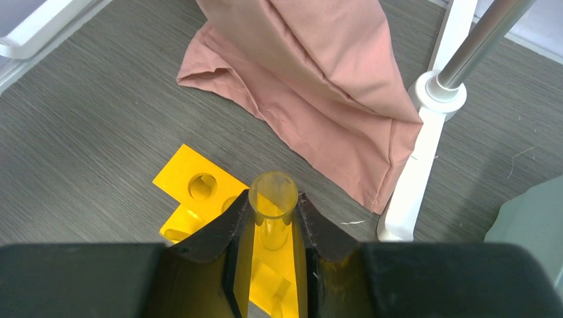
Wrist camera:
1. Would cropping away the left half of this picture keep the metal pole at pixel (x=464, y=65) in view?
a: yes b: no
a
2. Would nudging the camera rightward bring the metal pole at pixel (x=464, y=65) closer to the middle of the view?
a: no b: yes
b
